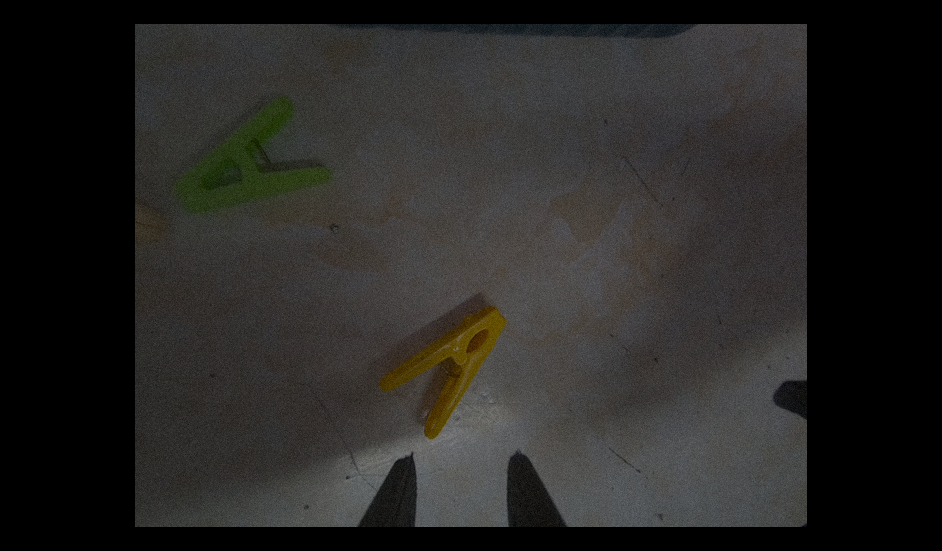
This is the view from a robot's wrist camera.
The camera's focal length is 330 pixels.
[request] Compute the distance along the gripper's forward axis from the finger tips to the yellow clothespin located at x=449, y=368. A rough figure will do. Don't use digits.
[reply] Five centimetres.
